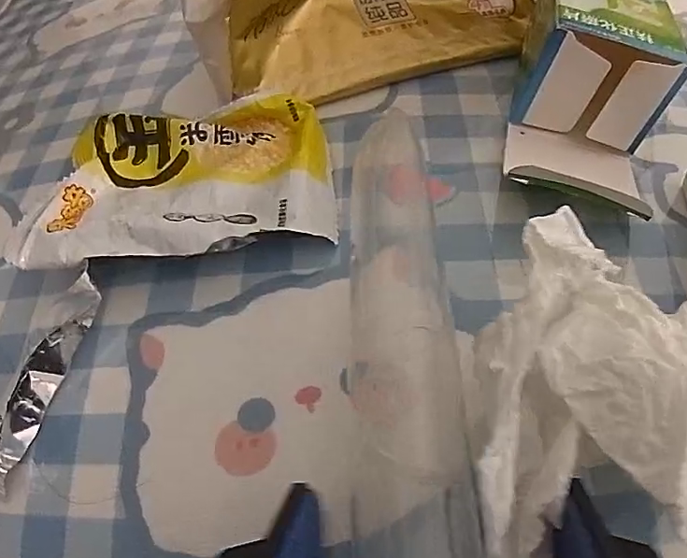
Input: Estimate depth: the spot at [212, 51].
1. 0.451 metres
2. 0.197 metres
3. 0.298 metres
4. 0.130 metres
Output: 2.
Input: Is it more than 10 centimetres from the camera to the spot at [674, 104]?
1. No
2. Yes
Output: 2.
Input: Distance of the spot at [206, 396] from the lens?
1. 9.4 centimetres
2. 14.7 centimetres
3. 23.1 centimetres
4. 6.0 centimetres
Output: 2.
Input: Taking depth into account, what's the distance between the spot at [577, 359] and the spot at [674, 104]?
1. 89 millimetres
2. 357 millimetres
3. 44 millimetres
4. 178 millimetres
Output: 4.
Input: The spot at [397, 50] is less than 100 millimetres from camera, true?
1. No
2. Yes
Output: 1.
